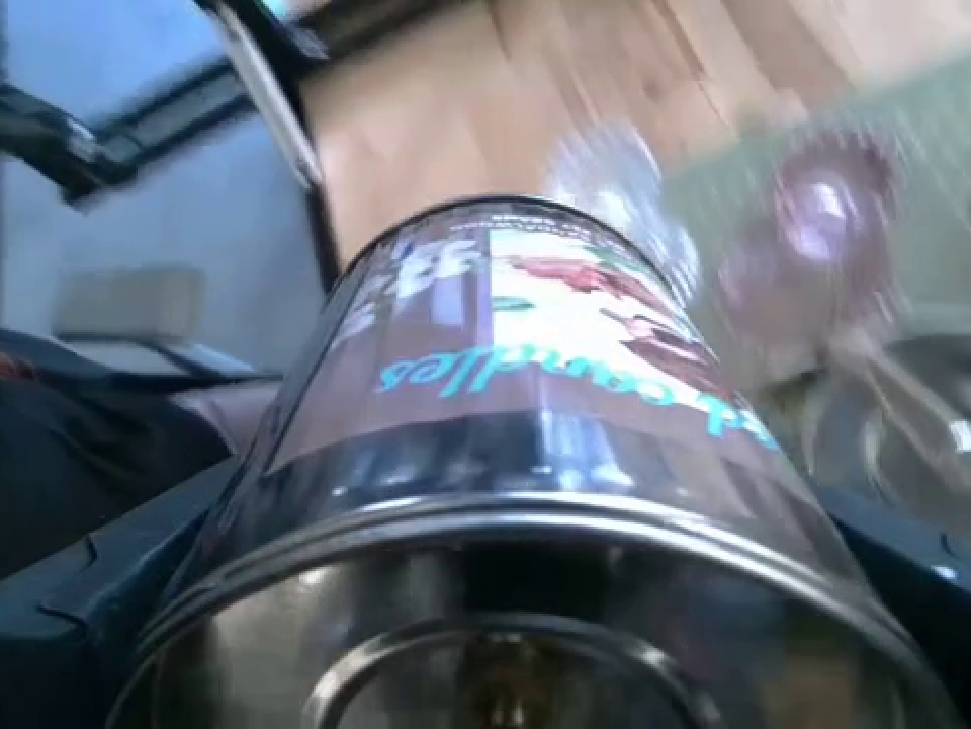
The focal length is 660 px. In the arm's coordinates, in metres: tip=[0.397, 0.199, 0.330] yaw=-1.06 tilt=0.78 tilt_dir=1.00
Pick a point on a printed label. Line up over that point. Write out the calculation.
Printed label: at (531, 385)
Going straight down, the gripper lands at: (505, 476)
Offset right in the picture: about 0.016 m
Offset up in the picture: about 0.004 m
Picture right, in the arm's axes = (cos(yaw), sin(yaw)) = (cos(-1.06), sin(-1.06)) = (0.489, -0.872)
Picture up, in the arm's axes = (-sin(yaw), cos(yaw)) = (0.872, 0.489)
Move = offset right * picture right + offset up * picture up = 0.016 * (0.489, -0.872) + 0.004 * (0.872, 0.489) = (0.011, -0.012) m
New position = tip + move = (0.397, 0.199) + (0.011, -0.012) = (0.408, 0.187) m
Distance to move = sqrt(0.011^2 + (-0.012)^2) = 0.016 m
Already lined up (within 0.02 m)? 0.016 < 0.02, so yes
